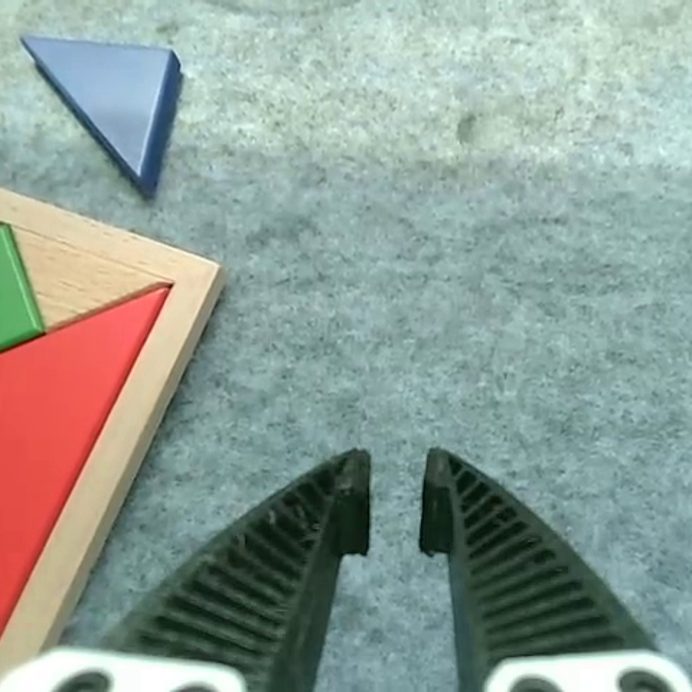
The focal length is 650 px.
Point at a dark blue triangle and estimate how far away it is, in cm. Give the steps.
Pixel: (121, 90)
Endpoints: (81, 122), (165, 49)
Size in the image = √((165 - 81)² + (122 - 49)²) = 111 px
Physical size ≈ 3.3 cm
Distance = focal length · physical size / size in the image = 650 · 3.3 / 111 = 19.3 cm
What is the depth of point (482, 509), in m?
0.111
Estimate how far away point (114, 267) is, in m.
0.175
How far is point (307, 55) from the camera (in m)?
0.210
